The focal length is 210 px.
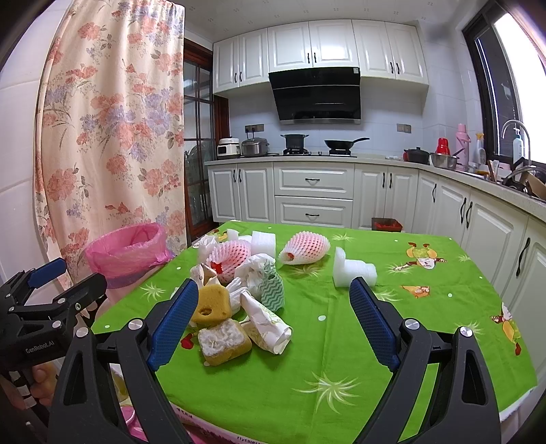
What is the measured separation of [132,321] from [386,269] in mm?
467

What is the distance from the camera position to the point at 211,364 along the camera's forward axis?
22.8cm

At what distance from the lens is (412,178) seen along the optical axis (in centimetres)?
148.2

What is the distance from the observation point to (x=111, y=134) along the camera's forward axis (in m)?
0.498

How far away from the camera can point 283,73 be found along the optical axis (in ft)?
5.602

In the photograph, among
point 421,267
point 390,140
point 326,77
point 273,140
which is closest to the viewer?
point 421,267

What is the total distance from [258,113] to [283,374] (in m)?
2.600

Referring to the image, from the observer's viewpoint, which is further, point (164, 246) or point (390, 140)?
point (390, 140)

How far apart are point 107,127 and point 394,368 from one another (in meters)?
0.839

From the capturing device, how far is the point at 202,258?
0.389m

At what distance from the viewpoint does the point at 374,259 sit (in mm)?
458

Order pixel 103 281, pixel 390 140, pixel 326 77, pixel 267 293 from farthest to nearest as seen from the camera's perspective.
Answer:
pixel 390 140, pixel 326 77, pixel 267 293, pixel 103 281

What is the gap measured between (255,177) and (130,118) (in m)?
1.475

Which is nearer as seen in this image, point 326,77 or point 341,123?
point 326,77

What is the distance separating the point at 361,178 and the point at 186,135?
1.873 metres

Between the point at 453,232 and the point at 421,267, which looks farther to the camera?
the point at 453,232

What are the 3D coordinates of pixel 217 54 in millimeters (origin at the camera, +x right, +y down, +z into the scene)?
(-683, -2041, 1823)

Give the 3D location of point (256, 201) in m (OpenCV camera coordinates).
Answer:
(-0.175, -0.242, 2.079)

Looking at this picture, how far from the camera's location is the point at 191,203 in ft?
7.487

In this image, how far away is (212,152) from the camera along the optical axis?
2.469m

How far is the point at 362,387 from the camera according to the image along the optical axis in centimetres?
18.2

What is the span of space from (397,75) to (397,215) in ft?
4.460

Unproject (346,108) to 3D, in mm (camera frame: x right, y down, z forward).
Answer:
(738, -1194, 1817)
